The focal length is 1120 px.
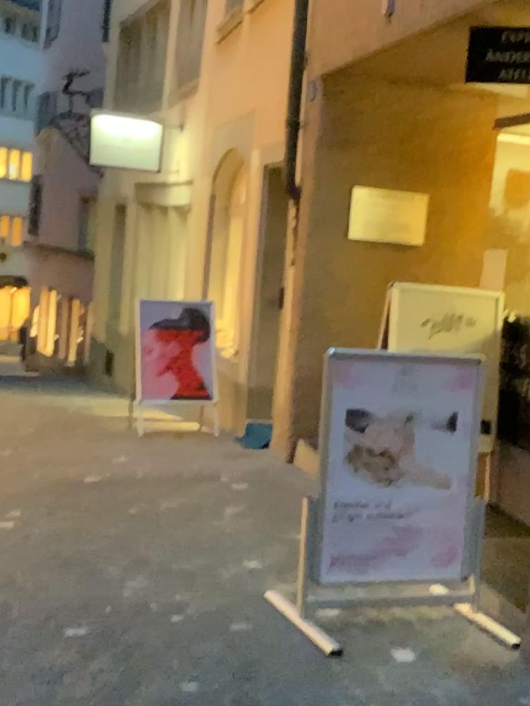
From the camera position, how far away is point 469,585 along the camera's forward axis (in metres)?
4.45

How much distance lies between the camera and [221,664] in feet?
11.9

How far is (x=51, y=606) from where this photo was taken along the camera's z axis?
4.08 meters

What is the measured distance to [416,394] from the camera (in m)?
4.13
